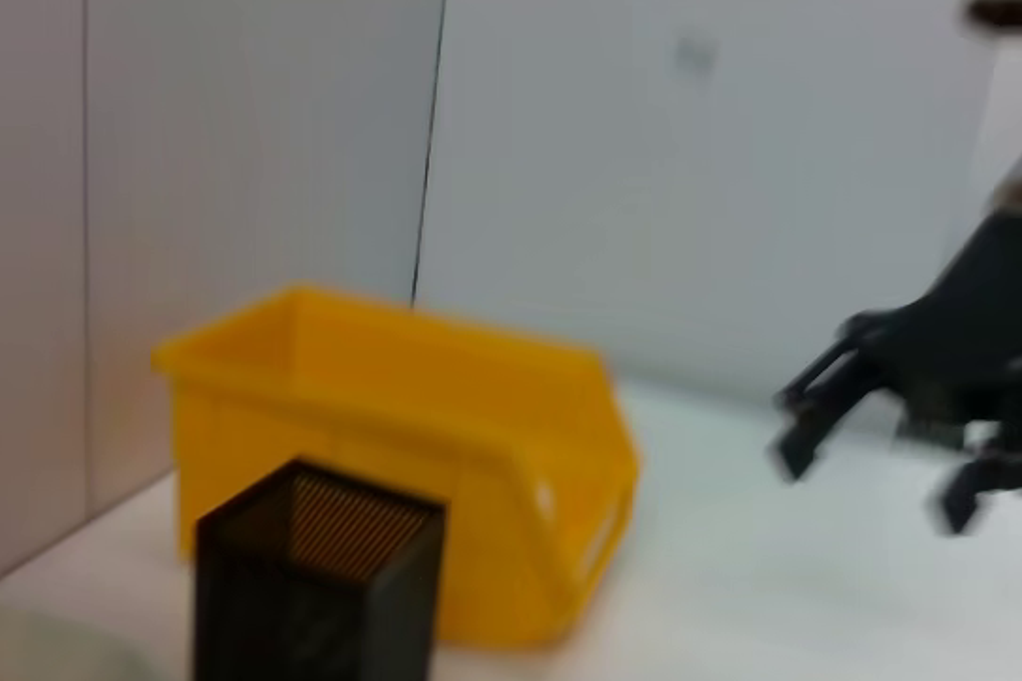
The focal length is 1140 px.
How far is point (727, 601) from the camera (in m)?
0.61
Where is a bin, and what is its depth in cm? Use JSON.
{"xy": [401, 424], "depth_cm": 50.2}
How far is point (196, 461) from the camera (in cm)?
55.6
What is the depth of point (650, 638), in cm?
57.1
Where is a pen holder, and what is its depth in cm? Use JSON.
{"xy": [317, 634], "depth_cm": 40.8}
